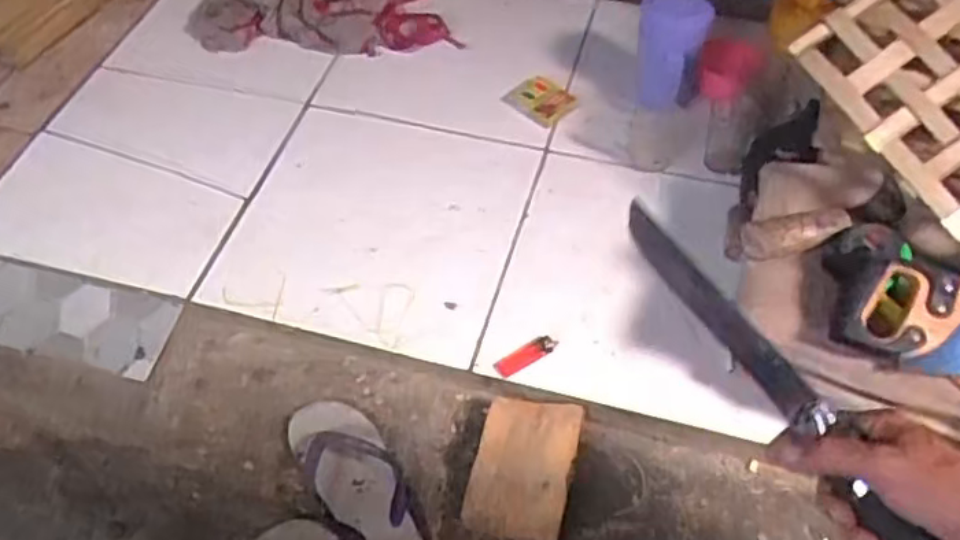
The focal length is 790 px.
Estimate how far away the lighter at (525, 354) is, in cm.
101.7
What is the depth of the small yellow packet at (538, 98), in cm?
127.6
